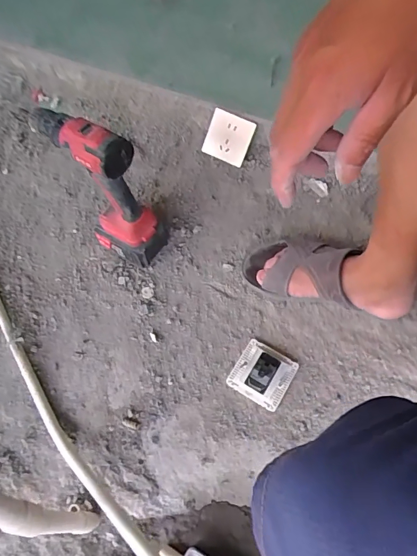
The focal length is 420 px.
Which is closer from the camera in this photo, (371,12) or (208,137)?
(371,12)

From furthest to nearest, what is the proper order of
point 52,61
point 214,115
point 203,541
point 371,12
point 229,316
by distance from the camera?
1. point 52,61
2. point 214,115
3. point 229,316
4. point 203,541
5. point 371,12

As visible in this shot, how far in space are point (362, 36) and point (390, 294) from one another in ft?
1.420

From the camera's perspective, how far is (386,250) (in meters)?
0.539

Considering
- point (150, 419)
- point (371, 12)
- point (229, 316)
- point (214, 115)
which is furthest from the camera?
point (214, 115)

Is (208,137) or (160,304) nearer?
(160,304)

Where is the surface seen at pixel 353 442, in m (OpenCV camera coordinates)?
(0.089, 0.102, 0.260)

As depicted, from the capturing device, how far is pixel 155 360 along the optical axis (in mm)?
646

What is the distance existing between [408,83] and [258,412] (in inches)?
19.08

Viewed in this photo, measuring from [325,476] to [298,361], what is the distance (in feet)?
1.335

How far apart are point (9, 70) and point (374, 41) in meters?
0.931

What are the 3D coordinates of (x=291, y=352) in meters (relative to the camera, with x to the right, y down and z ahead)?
(0.127, 0.114, 0.648)

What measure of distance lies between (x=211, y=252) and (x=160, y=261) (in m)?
0.089

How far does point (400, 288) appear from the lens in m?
0.582

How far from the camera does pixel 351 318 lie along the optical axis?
0.668 metres

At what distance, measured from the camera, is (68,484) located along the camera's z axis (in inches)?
22.49

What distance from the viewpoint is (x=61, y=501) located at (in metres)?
0.560

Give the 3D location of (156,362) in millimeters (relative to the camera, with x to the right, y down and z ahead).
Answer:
(-79, 129, 645)

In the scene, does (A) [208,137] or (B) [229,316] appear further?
(A) [208,137]

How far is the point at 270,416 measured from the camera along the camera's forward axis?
0.608 metres

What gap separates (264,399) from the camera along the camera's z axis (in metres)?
0.611

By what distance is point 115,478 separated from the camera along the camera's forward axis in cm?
57.3

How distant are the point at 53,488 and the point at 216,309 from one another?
340mm
